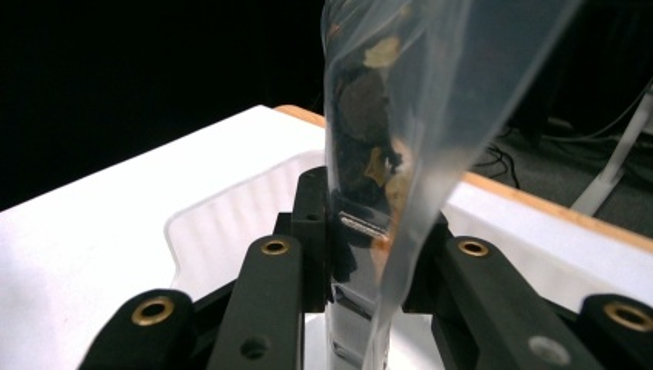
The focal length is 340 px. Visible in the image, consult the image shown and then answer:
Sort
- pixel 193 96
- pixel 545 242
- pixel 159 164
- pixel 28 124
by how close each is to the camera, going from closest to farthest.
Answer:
1. pixel 545 242
2. pixel 159 164
3. pixel 28 124
4. pixel 193 96

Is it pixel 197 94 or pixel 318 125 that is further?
pixel 197 94

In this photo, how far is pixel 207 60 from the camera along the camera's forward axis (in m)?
1.162

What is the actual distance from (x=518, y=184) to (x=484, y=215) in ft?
4.056

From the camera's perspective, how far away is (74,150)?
0.944m

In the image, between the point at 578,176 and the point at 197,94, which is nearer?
the point at 197,94

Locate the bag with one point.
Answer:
(401, 116)

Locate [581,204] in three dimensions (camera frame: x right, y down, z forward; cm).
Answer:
(93.4, 7.2, 121.5)

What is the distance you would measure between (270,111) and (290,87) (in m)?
0.998

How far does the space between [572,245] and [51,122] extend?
114.0 centimetres

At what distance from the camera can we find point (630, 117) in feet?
4.488

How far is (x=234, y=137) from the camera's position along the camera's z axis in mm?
470

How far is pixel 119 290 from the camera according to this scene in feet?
0.886

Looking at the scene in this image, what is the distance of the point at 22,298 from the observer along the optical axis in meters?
0.273

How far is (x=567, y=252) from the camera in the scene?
26.8 cm

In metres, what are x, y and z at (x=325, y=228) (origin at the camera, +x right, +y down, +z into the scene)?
(0.000, 0.011, 0.081)

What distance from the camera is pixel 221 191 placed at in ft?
0.712

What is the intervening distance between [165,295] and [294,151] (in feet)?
1.188
